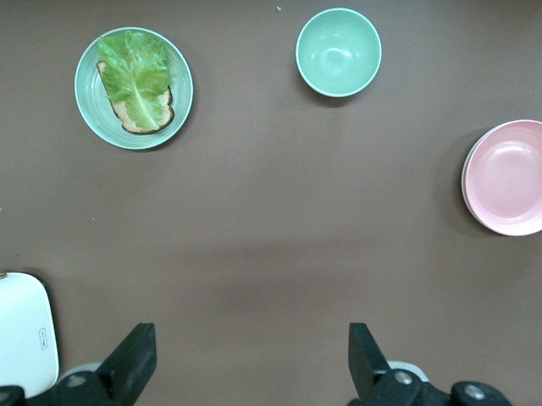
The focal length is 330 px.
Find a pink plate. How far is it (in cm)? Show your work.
Pixel: (508, 175)
Edges: (501, 124), (501, 234)
Size in the image = 234 - 124 = 110 px
Actual size ≈ 18.6 cm
Distance from the camera = focal length × actual size / size in the image = 330 × 18.6 / 110 = 55.8 cm
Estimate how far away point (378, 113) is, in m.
0.57
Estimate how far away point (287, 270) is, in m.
0.60
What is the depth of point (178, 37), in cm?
56.0
